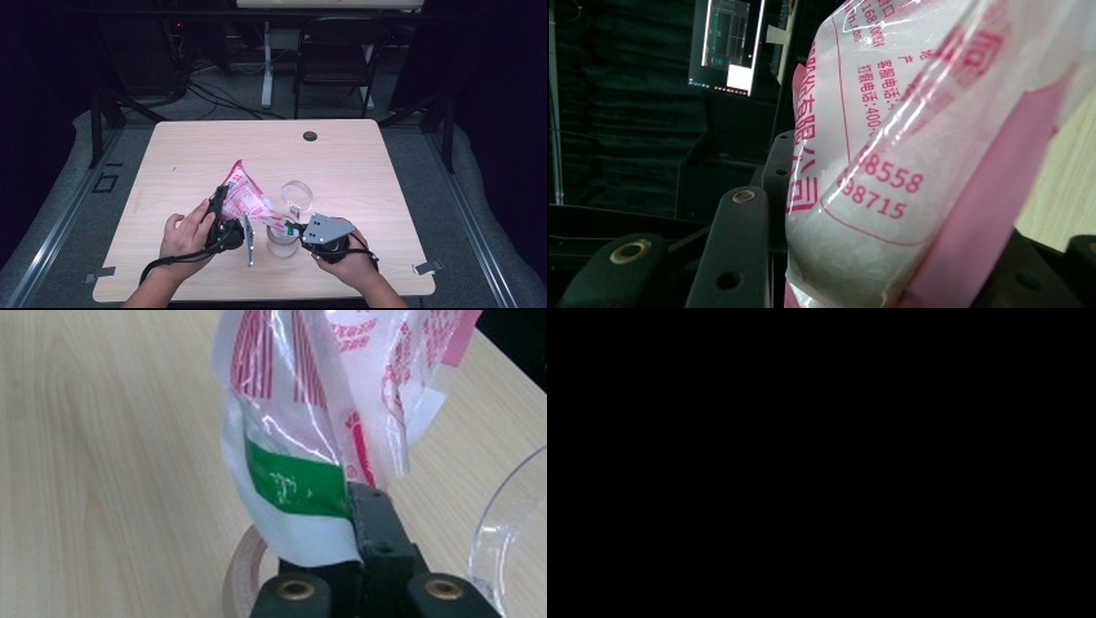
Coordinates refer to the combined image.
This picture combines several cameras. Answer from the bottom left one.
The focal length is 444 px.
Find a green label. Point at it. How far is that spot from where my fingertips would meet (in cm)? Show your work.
Where the fingertips would meet: pixel (337, 525), depth ≈ 11.2 cm
Green label: pixel (294, 484), depth ≈ 10.1 cm
Ahead = object depth - fingertip depth = 10.1 - 11.2 = -1.1 cm
Right of the fingertips ≈ -1.1 cm
Down from the fingertips ≈ -1.0 cm
Total distance = √(ahead² + right² + down²) = √((-1.1)² + (-1.1)² + (-1.0)²) = 1.8 cm
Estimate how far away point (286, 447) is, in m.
0.101
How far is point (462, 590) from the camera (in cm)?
7.5
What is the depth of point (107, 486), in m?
0.270
